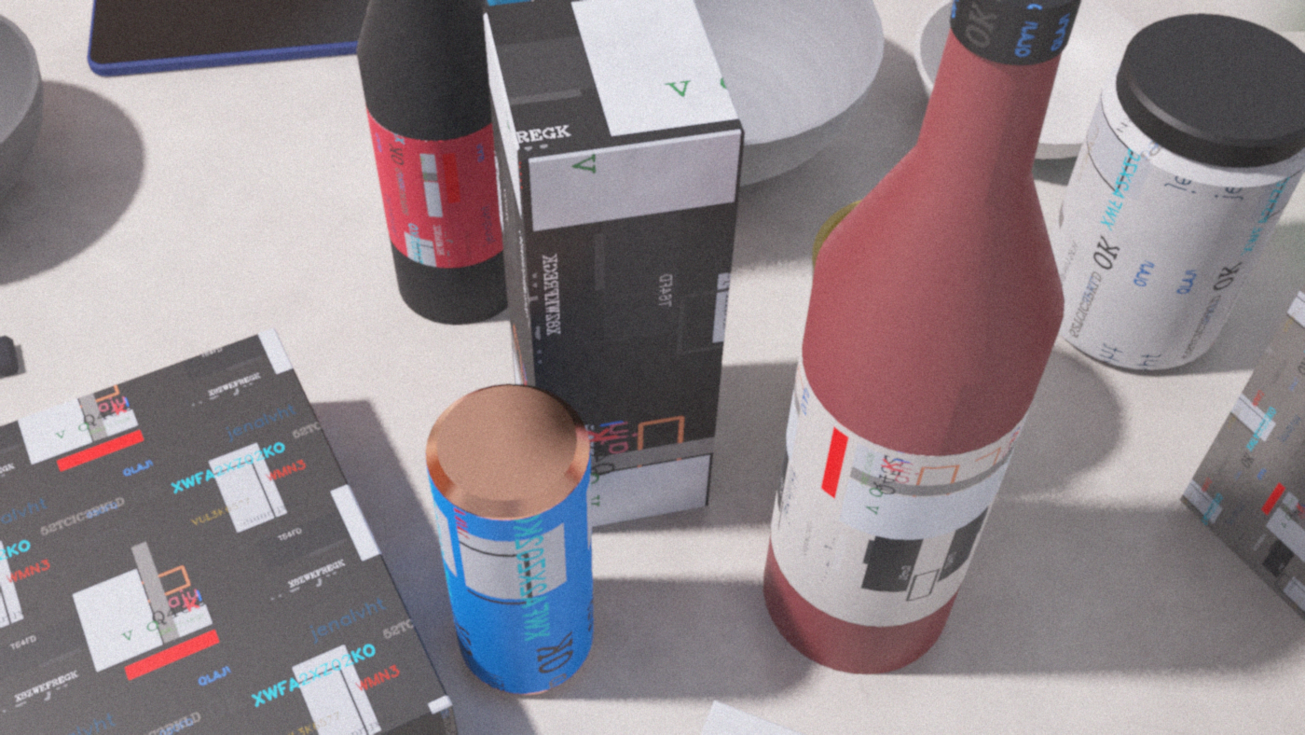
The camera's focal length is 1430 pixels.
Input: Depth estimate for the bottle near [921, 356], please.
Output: 40.7 cm
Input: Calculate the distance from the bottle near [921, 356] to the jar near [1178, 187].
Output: 21.4 cm
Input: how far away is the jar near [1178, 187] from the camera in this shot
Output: 56.2 cm
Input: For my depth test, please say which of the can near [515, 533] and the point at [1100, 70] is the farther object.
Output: the point at [1100, 70]
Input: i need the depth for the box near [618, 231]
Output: 45.8 cm
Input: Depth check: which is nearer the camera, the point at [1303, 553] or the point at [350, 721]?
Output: the point at [350, 721]
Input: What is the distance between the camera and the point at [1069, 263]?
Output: 63.2 cm
